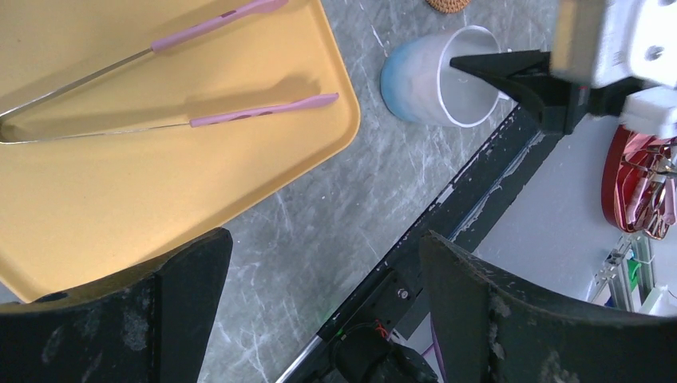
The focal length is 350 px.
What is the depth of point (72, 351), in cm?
6.0
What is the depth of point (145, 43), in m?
0.251
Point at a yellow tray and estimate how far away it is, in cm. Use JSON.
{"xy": [111, 197], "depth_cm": 26.1}
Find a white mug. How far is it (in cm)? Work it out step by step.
Location: (433, 95)
Edge pixels: (432, 34), (452, 125)
Size in pixels = √((452 − 432)² + (125 − 34)²) = 93 px
Actual size ≈ 8.3 cm
Depth = focal length × actual size / size in pixels = 350 × 8.3 / 93 = 31.2 cm
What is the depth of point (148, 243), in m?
0.282
